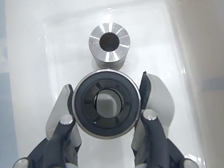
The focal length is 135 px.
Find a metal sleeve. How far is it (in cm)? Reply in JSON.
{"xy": [109, 59], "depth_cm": 11.9}
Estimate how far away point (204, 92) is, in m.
0.143
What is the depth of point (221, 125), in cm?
12.5
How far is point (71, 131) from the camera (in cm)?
8.1
